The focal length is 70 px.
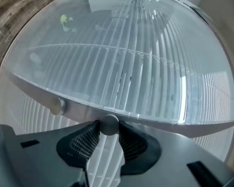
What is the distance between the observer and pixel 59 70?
5.61 inches

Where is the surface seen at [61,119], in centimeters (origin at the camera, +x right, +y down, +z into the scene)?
(-11.4, 5.8, 12.2)

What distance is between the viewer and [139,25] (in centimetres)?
18.0

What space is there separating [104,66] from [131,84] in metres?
0.07

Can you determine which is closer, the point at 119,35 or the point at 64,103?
the point at 64,103

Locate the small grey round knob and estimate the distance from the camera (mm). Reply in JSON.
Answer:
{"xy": [109, 123], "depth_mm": 112}

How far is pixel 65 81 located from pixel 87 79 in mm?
56

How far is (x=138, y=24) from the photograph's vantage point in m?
0.18

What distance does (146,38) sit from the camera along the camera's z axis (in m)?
0.17

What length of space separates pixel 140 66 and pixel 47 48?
1.013 feet

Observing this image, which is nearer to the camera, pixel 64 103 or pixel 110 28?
pixel 64 103

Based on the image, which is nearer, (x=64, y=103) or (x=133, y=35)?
(x=64, y=103)

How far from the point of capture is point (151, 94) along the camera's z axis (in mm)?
142

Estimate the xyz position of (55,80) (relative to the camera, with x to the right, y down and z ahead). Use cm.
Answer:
(-15.0, -3.0, 13.8)

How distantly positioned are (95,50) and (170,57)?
0.21 m

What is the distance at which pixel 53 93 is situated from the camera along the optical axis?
0.13 metres

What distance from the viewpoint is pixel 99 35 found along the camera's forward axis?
16.5cm

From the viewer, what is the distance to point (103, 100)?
0.446 ft
